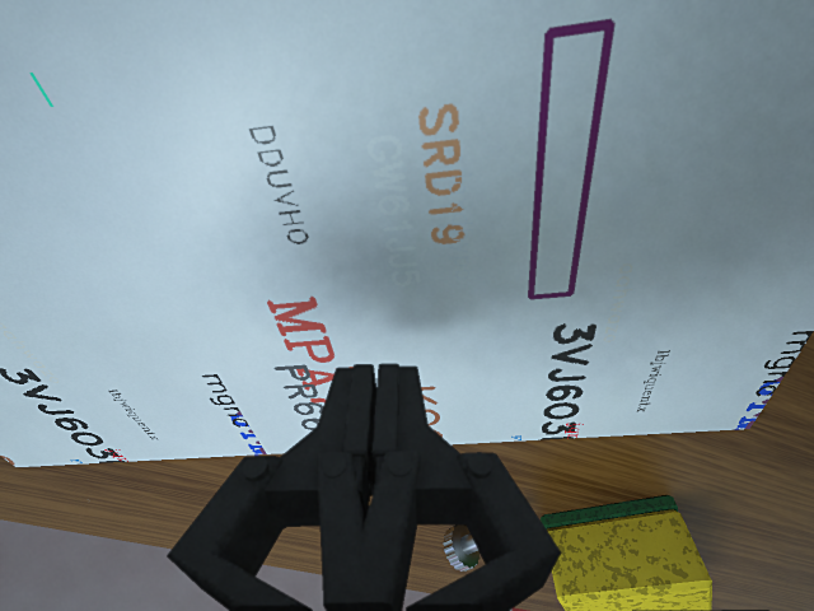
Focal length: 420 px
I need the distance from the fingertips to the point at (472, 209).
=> Roughly 2.0 in.
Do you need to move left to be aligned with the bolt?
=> No.
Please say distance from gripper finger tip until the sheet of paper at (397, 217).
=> Roughly 1.7 in.
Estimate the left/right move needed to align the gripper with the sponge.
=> Right by 3.9 in.
